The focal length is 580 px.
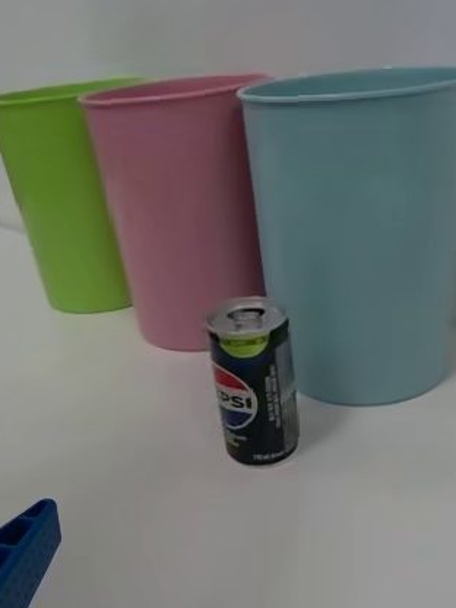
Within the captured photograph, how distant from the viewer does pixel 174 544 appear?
0.329 metres

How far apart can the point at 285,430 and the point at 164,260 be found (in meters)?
0.205

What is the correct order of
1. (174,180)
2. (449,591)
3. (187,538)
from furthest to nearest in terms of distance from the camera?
(174,180) → (187,538) → (449,591)

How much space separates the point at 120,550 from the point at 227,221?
27.6 cm

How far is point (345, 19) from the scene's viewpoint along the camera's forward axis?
48.8 centimetres

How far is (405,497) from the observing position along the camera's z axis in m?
0.337

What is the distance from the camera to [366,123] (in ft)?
1.132

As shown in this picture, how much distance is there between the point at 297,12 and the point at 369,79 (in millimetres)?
105

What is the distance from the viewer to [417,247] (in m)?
0.381

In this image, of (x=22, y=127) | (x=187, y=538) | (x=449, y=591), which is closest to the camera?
(x=449, y=591)

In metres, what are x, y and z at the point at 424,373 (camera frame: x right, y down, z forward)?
(0.149, 0.053, 0.425)

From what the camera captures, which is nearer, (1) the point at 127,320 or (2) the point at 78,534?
(2) the point at 78,534

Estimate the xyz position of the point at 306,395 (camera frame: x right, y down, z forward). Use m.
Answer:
(0.063, 0.073, 0.452)

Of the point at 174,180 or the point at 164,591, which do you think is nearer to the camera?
the point at 164,591

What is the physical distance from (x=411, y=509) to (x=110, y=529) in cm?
18.3

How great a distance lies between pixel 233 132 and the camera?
46.7 centimetres

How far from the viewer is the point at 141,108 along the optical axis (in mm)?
455

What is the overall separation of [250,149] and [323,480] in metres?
0.230

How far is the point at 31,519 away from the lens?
13.0cm

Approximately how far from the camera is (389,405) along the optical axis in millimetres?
425

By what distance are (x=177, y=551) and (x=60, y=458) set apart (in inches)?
5.39

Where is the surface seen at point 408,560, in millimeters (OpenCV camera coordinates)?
(97, 138, 294)

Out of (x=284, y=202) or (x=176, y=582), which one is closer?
(x=176, y=582)
